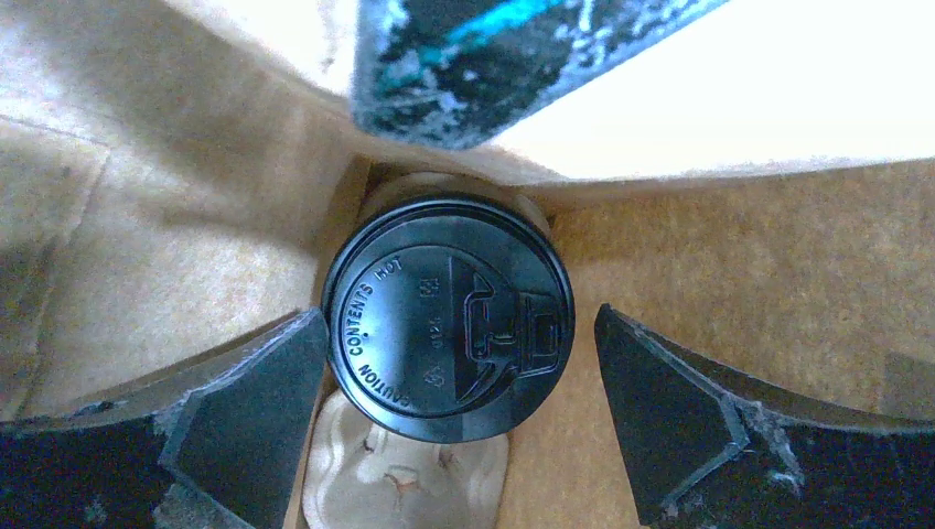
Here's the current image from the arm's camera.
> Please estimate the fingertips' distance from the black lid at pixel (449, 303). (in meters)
0.008 m
